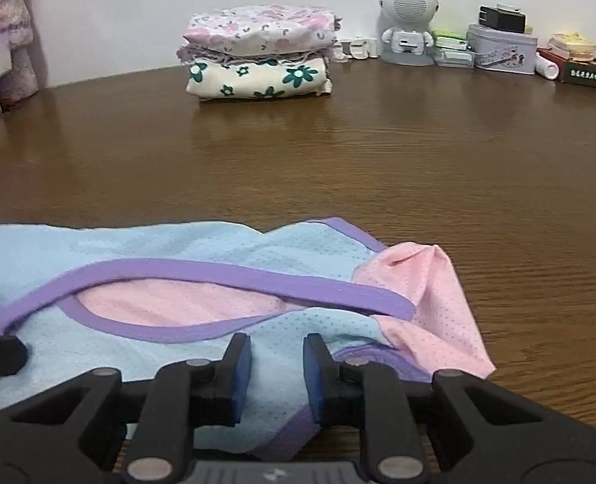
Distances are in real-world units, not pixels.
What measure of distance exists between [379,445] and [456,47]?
0.644m

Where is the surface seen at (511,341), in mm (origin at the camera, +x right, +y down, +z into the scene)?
(97, 45, 172)

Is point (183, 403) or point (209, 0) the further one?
point (209, 0)

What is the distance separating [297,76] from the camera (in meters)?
0.426

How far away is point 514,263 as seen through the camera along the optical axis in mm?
216

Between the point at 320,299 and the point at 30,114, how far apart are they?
21.94 inches

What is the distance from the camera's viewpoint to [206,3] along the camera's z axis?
602 mm

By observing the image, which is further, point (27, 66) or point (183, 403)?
point (27, 66)

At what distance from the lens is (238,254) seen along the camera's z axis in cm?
21.6

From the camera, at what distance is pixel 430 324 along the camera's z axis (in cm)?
17.3

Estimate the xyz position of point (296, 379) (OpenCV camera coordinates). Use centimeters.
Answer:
(0.0, 4.6, 13.8)

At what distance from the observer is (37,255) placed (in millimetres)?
223

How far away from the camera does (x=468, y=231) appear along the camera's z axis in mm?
241

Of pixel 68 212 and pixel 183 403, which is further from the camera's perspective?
pixel 68 212

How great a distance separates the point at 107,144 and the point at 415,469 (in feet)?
1.326

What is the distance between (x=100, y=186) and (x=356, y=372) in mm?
280

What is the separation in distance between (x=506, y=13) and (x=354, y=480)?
27.10 inches

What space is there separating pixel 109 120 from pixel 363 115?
281 millimetres

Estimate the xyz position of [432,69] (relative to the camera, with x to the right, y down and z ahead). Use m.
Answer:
(0.194, -0.244, 0.555)

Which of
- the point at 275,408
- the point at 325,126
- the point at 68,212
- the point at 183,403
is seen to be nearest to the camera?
the point at 183,403

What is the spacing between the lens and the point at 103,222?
26.6 centimetres

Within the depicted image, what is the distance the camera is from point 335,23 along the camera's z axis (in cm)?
41.1

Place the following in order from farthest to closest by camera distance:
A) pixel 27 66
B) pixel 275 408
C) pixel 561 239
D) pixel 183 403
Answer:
pixel 27 66, pixel 561 239, pixel 275 408, pixel 183 403
